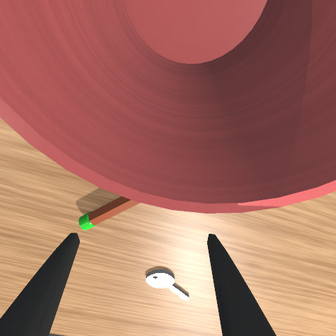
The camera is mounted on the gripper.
The segment joining the key near (x=164, y=281) and point (x=87, y=23) has a length of 20.8 cm.
The vector from point (x=104, y=241) to point (x=258, y=280) has a length of 14.7 cm.
Of the pair point (x=87, y=23) and point (x=30, y=248), the one farther out is point (x=30, y=248).
The range from the camera to the key near (x=164, y=281) is 21.1 cm.
The distance between the lens and point (x=104, y=241) is 18.3 cm.
The camera is separated from point (x=258, y=280) by 21.6 cm.
